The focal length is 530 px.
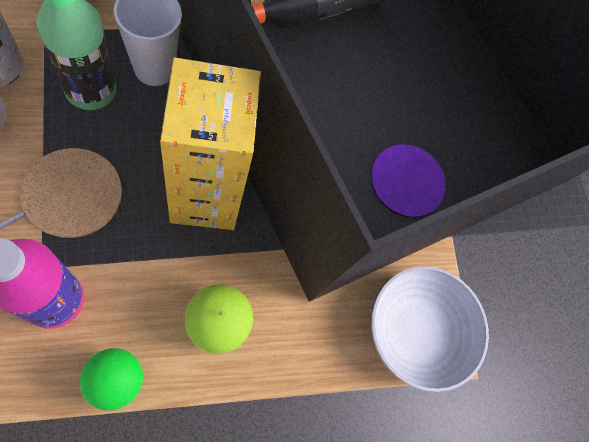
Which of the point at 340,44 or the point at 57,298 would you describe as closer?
the point at 57,298

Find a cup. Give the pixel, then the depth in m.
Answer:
[149, 23], 0.607 m

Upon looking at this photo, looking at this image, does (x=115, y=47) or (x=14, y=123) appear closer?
(x=14, y=123)

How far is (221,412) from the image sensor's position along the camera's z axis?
130.5 cm

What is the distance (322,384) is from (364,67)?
405mm

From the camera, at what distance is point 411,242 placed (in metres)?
0.483

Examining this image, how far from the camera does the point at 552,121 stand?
69.6 cm

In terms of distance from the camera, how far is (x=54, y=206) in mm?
570

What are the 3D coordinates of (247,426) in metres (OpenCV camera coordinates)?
(-0.116, 0.503, 1.305)

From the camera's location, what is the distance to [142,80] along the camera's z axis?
0.634 meters

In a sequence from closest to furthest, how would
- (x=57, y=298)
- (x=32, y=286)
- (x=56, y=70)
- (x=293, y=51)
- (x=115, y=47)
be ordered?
(x=32, y=286) → (x=57, y=298) → (x=56, y=70) → (x=115, y=47) → (x=293, y=51)

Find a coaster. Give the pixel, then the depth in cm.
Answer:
[408,180], 65.5 cm

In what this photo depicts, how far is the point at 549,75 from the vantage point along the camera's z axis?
2.208 ft

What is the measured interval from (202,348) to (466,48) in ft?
1.769

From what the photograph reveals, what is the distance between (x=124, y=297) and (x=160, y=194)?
12.1cm

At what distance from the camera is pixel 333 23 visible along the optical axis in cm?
71.5

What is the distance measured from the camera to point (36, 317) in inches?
18.34

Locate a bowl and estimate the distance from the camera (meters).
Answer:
[430, 328], 0.604 meters

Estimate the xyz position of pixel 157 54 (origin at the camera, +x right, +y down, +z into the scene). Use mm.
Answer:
(-147, -179, 573)

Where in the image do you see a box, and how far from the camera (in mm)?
(208, 141), 410 mm

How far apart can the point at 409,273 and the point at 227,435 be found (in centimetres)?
88.5
